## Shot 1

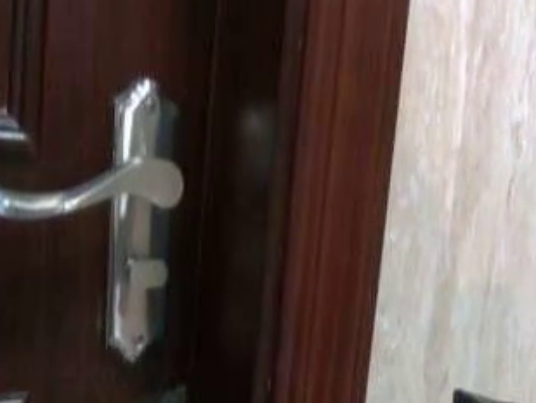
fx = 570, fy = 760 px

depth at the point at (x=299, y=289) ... 13.9 in.
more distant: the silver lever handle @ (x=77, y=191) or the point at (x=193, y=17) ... The point at (x=193, y=17).
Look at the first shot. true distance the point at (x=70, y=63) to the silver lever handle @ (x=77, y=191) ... 3.0 in.
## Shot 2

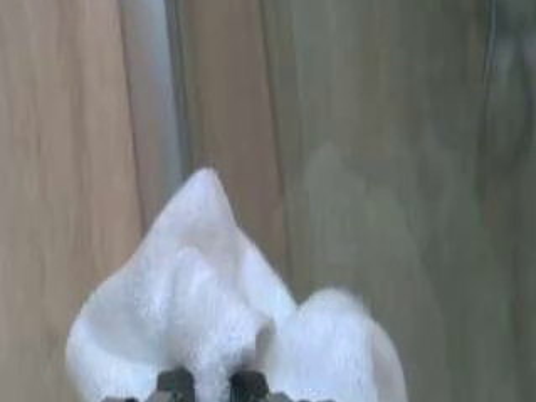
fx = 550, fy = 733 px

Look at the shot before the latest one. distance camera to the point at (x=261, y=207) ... 14.4 in.
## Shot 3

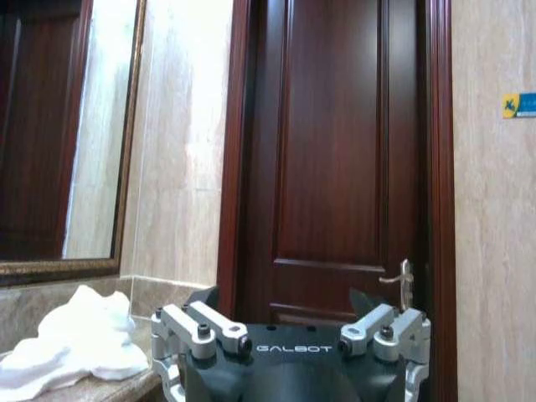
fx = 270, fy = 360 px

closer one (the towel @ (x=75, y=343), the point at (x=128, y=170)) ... The towel @ (x=75, y=343).
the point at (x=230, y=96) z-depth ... 43.4 in.
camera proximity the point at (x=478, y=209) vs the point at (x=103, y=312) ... The point at (x=103, y=312).
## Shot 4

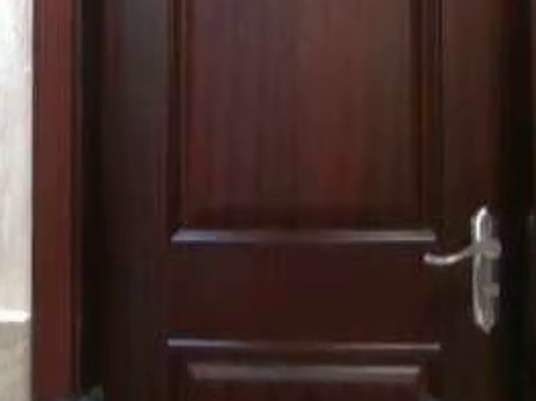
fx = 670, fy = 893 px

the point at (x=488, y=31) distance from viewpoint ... 42.3 in.
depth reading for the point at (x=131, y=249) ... 43.2 in.
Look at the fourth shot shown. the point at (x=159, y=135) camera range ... 43.3 in.
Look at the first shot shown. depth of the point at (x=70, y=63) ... 15.2 in.
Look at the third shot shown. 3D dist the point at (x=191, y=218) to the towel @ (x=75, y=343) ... 21.4 in.
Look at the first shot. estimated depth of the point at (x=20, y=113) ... 14.8 in.
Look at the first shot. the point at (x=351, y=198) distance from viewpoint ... 14.0 in.
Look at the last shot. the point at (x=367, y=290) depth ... 42.4 in.
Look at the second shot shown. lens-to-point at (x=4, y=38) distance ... 12.3 in.
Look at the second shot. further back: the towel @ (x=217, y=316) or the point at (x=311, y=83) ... The point at (x=311, y=83).
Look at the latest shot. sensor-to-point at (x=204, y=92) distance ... 43.3 in.
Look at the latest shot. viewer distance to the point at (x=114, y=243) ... 43.2 in.
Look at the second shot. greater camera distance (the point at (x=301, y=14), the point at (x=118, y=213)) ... The point at (x=301, y=14).
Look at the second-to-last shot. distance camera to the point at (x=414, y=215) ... 39.8 in.
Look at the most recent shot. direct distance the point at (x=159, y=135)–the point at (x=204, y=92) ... 3.6 in.
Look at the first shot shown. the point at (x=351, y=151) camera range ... 13.8 in.
